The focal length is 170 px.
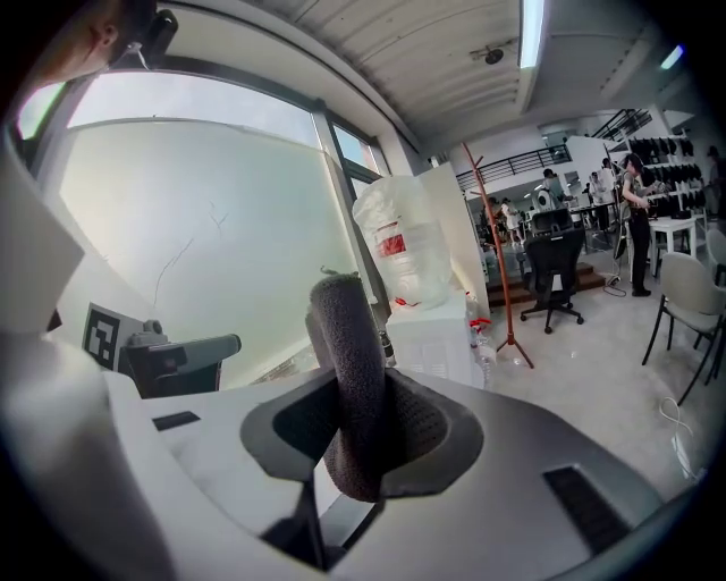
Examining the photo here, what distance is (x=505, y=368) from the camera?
105.7cm

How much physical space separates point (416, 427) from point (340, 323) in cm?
6.5

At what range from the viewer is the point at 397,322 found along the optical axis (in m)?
0.598

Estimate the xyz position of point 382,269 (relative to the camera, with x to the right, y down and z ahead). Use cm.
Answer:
(7.2, -6.5, 65.1)

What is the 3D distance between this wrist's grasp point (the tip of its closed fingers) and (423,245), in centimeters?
50.0

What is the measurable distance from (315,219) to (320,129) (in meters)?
0.898

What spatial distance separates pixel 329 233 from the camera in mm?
1101

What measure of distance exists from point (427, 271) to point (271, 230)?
0.744 metres

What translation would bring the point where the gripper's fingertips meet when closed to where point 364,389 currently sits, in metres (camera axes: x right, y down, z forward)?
(0.007, 0.004, -0.021)

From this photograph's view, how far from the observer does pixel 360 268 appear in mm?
1256

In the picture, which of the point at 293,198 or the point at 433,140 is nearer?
the point at 293,198

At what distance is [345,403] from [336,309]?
0.054 metres

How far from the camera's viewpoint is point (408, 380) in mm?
84

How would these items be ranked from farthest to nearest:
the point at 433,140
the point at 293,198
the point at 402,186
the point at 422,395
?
the point at 433,140, the point at 293,198, the point at 402,186, the point at 422,395

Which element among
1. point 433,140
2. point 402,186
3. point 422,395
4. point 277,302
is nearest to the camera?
point 422,395

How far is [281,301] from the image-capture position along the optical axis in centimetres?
76.6

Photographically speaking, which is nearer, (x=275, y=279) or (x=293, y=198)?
(x=275, y=279)

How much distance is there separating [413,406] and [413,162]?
2571 millimetres

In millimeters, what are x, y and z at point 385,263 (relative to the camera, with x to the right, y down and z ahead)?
(77, -82, 618)

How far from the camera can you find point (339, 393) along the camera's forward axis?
88 millimetres

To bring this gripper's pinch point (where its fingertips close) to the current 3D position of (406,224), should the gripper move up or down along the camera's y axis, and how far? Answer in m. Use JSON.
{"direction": "up", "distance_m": 0.252}

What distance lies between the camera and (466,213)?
1.512 metres

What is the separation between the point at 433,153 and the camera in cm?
245.3

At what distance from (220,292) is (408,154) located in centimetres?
244.1

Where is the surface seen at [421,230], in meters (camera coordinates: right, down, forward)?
(0.184, -0.178, 0.521)

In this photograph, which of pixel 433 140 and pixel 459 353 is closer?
pixel 459 353

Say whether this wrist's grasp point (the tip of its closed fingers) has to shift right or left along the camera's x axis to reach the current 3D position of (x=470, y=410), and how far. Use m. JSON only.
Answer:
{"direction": "right", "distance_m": 0.049}
